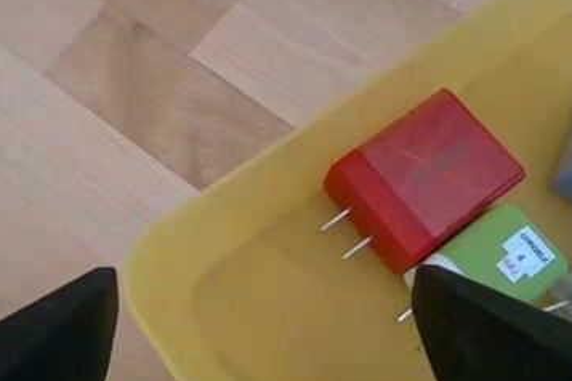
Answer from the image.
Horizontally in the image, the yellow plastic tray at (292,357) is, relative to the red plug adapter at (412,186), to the left.
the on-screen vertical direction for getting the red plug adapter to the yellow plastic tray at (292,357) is down
